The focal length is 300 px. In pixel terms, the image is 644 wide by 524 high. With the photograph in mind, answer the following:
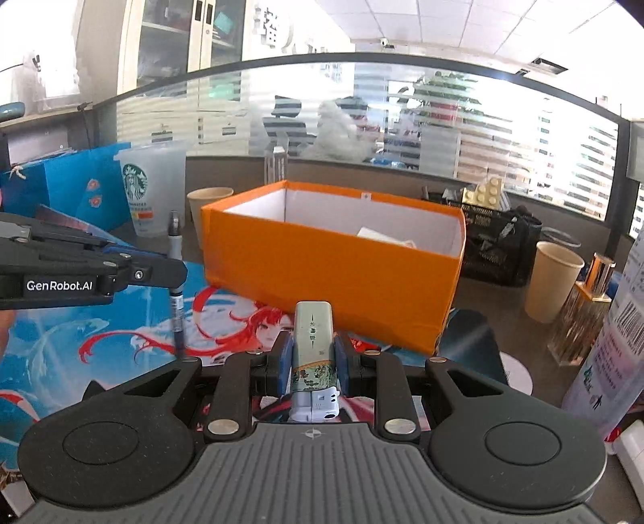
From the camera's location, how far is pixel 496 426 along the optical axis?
0.050 metres

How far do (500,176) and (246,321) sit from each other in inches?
18.84

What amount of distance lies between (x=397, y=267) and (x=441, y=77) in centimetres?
40.0

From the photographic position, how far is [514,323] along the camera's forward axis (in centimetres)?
31.6

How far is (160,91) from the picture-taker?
2.075 feet

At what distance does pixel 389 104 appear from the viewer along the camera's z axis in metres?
0.469

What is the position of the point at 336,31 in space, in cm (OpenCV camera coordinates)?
(36.2, -333.3, 326.2)

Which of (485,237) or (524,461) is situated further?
(485,237)

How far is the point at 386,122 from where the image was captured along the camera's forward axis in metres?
0.487

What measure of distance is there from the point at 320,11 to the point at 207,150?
11.599 ft

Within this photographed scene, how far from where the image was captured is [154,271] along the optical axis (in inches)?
6.20

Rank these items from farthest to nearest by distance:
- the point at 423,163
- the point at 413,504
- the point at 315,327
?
the point at 423,163 → the point at 315,327 → the point at 413,504

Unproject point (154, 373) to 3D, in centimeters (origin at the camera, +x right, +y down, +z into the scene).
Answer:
(-4.5, 3.1, 7.5)

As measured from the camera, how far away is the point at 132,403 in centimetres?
5.8

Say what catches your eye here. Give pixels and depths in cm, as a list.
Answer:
- picture mat [101, 323]: 28.8 cm

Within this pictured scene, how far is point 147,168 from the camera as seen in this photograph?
0.466 metres

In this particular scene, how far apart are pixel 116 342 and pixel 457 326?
377mm

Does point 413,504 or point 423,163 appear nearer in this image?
point 413,504
